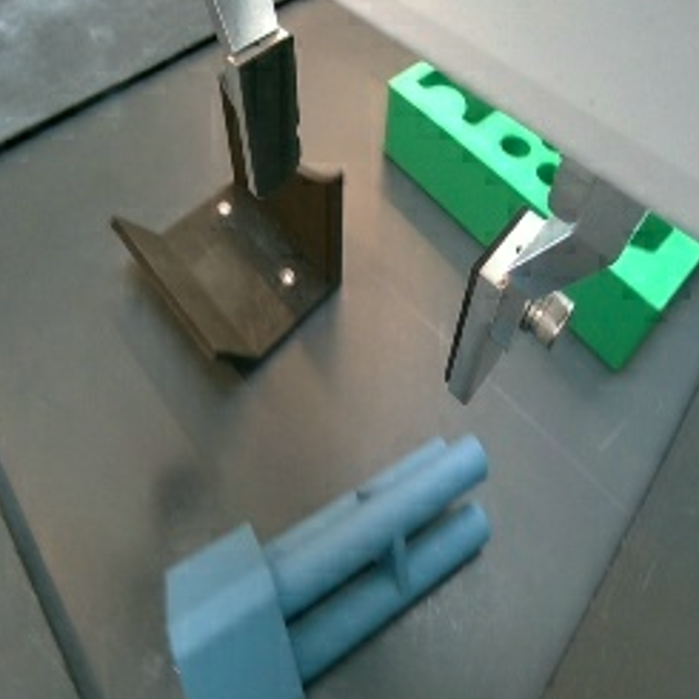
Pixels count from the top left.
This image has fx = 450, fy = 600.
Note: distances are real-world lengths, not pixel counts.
point-to-point distance point (189, 175)–point (286, 580) - 28.8 cm.
point (663, 400) distance from viewpoint - 28.8 cm.
point (189, 175) observed depth - 37.5 cm.
